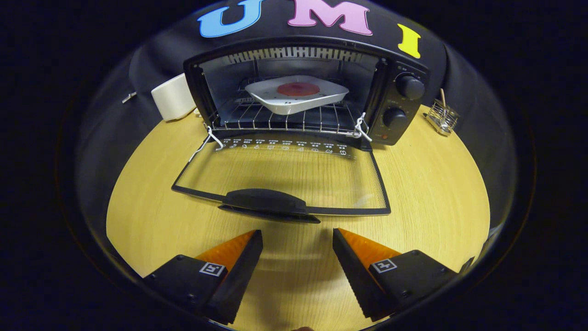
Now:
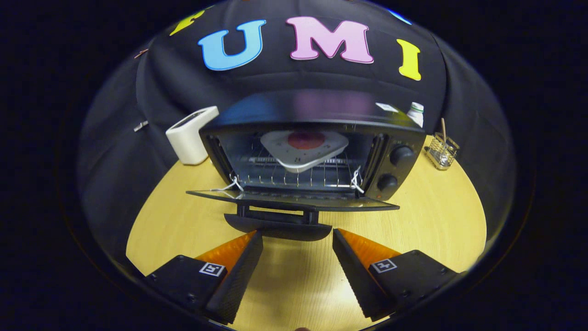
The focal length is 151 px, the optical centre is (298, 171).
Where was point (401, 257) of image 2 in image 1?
on the gripper
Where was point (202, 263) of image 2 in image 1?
on the gripper
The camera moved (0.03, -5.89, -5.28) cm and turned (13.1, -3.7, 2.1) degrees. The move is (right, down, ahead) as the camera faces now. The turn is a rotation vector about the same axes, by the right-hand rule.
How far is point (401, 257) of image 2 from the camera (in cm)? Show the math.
Same point in image 1: it moves with the camera, so can't triangulate
Depth ≈ 6.2 cm
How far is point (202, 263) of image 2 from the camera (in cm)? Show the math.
Same point in image 1: it moves with the camera, so can't triangulate
Depth ≈ 6.2 cm
